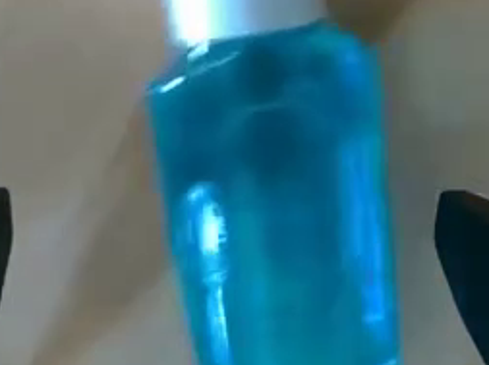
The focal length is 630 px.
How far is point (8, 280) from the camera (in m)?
0.13
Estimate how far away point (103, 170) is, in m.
0.12
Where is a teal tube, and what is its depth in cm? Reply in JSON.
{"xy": [269, 178], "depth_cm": 9.5}
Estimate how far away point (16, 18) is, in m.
0.11
